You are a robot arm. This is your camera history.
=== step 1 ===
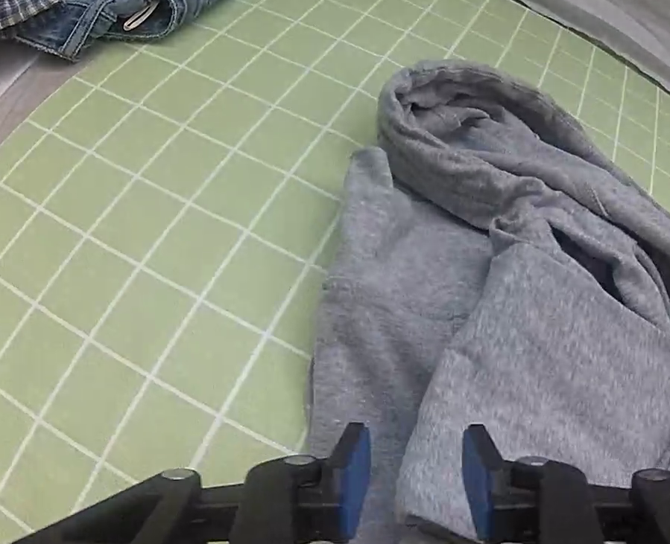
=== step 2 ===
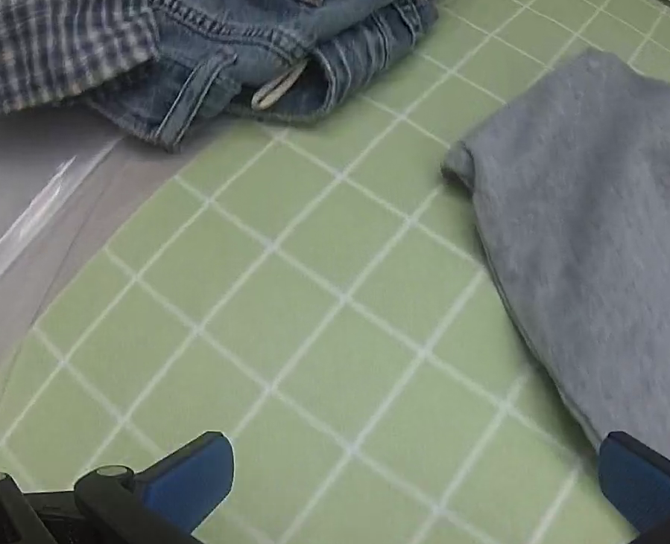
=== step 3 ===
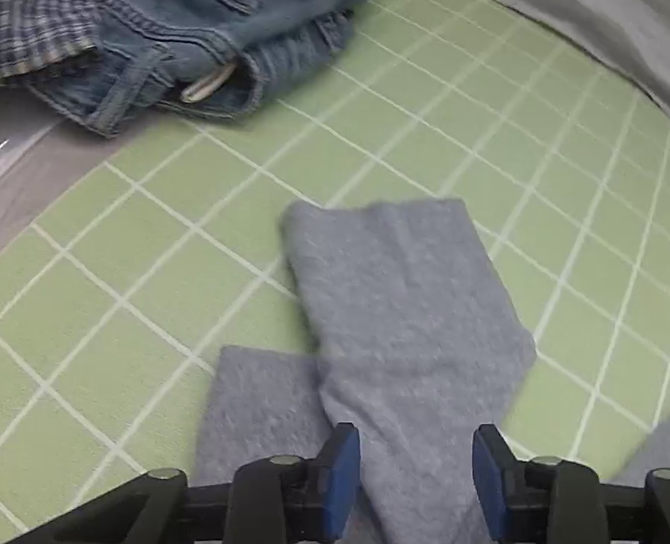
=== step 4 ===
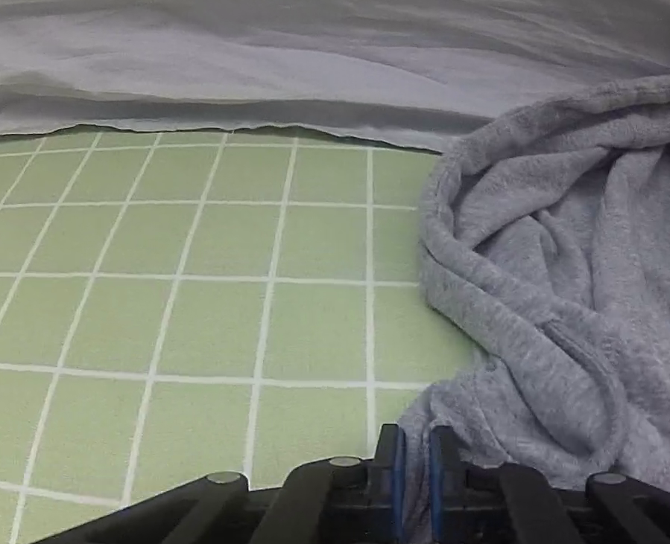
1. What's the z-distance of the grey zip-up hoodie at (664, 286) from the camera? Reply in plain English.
Roughly 20.4 cm.
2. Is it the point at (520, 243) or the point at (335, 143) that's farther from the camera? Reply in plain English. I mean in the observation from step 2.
The point at (335, 143) is the farther one.
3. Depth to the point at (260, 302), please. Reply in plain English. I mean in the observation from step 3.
Depth: 23.3 cm.
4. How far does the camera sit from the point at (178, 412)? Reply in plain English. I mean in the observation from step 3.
I'd estimate 20.0 cm.
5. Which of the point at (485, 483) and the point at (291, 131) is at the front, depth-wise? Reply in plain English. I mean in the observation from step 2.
The point at (485, 483) sits closer.
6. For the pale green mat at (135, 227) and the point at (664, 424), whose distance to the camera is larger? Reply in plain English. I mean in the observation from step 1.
The more distant is the pale green mat at (135, 227).
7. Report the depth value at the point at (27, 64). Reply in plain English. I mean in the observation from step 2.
It's 22.2 cm away.
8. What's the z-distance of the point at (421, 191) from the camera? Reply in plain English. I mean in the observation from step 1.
Close to 31.6 cm.
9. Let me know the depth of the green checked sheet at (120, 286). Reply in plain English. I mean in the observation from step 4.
21.7 cm, roughly.
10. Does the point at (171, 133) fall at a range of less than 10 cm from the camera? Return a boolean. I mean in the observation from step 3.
False
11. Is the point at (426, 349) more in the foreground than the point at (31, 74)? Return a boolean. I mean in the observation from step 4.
True
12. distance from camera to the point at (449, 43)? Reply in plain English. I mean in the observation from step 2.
I'd say 30.1 cm.
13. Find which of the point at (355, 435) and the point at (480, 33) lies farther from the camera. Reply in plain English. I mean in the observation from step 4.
Looks like the point at (480, 33).
